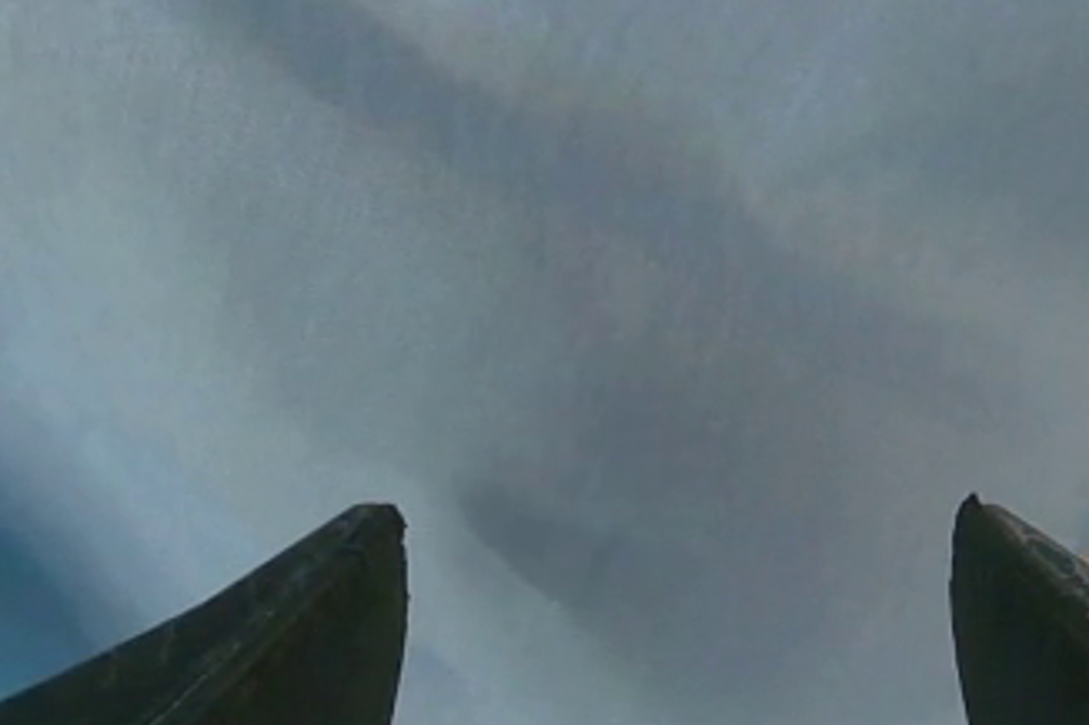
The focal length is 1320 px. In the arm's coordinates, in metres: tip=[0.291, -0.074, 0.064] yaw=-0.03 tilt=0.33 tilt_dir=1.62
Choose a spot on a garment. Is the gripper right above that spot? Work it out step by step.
Garment: at (666, 71)
Spot straight below the gripper: (688, 312)
Offset right in the image ≈ -0.003 m
Offset up in the image ≈ 0.036 m
Image right, in the arm's axes = (cos(yaw), sin(yaw)) = (cos(-0.03), sin(-0.03)) = (1.000, -0.030)
Image up, in the arm's axes = (-sin(yaw), cos(yaw)) = (0.030, 1.000)
Move = offset right × image right + offset up × image up = -0.003 × (1.000, -0.030) + 0.036 × (0.030, 1.000) = (-0.002, 0.036) m
New position = tip + move = (0.291, -0.074) + (-0.002, 0.036) = (0.289, -0.038) m
Length of the move = √((-0.002)² + 0.036²) = 0.036 m
Lined up (within 0.02 m)? 0.036 ≥ 0.02, so no
